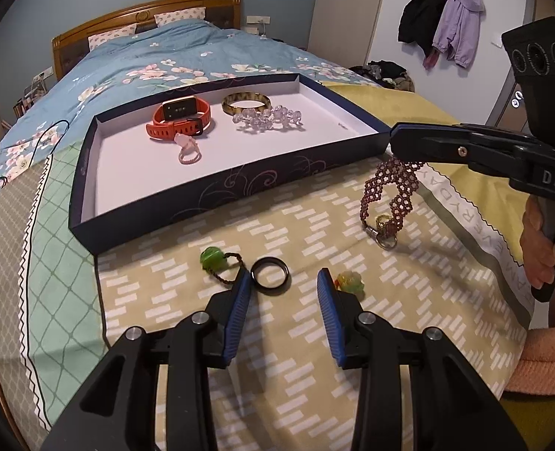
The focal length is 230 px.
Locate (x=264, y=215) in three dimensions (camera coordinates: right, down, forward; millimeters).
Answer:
(-9, -7, 162)

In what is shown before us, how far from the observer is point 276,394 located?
0.092 meters

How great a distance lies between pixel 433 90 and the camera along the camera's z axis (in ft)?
3.826

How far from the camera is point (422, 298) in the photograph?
13.0 cm

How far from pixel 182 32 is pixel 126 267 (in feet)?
6.123

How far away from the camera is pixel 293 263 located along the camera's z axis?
141mm

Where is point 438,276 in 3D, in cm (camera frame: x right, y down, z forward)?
(12.4, 4.0, 14.2)

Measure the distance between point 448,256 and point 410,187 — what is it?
8.7cm

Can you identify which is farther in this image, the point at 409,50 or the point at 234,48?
the point at 409,50

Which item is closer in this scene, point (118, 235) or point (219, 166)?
point (118, 235)

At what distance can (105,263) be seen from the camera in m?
0.122

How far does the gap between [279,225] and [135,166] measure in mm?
146

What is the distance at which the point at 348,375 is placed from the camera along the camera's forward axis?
100mm

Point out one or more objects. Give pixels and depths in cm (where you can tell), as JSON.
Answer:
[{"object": "pink ring charm", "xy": [187, 152]}, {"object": "dark blue tray", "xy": [140, 215], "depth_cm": 12.6}, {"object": "yellow-green patterned cloth", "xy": [319, 349], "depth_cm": 10.9}, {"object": "black ring", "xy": [271, 276]}, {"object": "yellow-green charm", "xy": [351, 282], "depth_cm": 12.5}, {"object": "tortoise bangle", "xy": [246, 101]}]

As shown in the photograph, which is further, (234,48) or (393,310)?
(234,48)

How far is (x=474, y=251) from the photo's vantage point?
0.158 m

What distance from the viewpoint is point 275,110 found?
0.771 ft

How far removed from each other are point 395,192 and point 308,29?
2.780 metres
